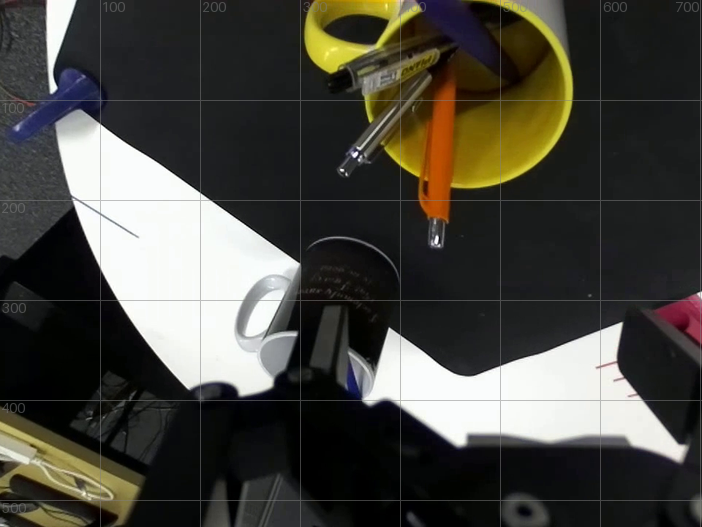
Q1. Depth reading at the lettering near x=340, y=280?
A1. 389 millimeters

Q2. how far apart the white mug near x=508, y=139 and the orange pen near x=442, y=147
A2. 40 millimeters

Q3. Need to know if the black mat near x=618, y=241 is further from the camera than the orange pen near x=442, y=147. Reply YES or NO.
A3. YES

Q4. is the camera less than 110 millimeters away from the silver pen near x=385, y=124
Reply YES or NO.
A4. NO

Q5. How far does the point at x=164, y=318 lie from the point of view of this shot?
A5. 595 millimeters

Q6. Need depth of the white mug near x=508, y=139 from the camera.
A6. 247 millimeters

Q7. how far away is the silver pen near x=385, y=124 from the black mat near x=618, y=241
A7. 219 millimeters

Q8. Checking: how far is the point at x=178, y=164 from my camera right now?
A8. 417 millimeters

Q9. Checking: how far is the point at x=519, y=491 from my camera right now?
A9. 75 millimeters

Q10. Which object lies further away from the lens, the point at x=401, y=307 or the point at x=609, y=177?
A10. the point at x=401, y=307

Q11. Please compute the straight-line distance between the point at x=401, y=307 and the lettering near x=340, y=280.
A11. 96 millimeters

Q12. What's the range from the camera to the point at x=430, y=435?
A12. 90 millimeters

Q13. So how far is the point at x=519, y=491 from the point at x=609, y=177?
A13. 295 millimeters

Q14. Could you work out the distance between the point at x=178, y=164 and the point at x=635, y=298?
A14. 363 millimeters

